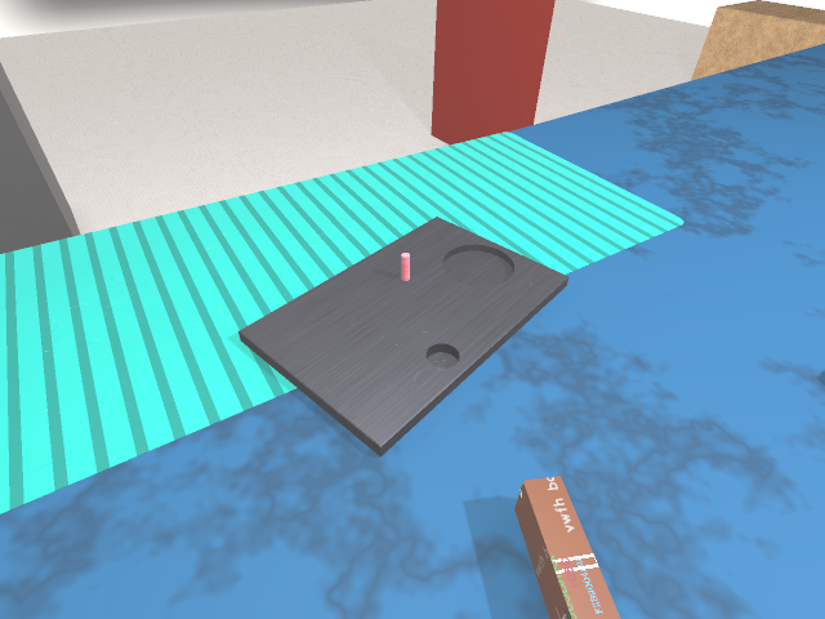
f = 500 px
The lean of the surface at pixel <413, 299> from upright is 90 deg.
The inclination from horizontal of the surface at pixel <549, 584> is 90 deg.
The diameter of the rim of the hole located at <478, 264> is 2 inches.
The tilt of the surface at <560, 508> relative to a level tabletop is 0 deg.
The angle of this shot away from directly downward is 49 deg.
